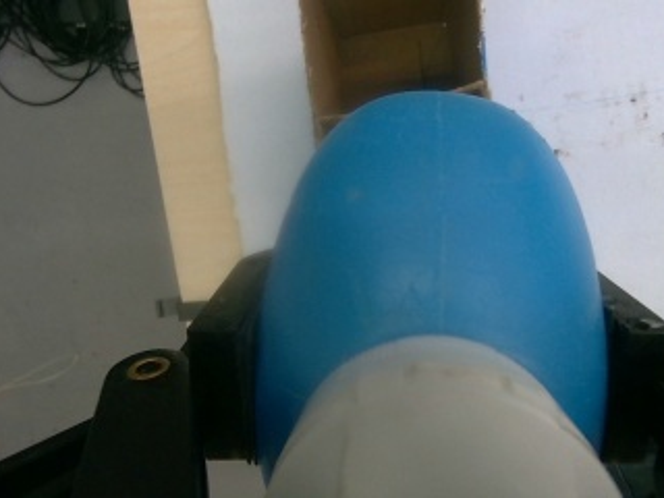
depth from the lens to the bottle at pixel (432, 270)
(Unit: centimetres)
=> 6
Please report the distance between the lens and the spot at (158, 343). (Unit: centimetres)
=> 123
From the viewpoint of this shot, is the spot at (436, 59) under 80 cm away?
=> yes
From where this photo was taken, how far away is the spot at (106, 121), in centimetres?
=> 119
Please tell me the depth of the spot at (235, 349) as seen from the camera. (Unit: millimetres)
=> 72
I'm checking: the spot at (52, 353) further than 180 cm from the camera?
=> no
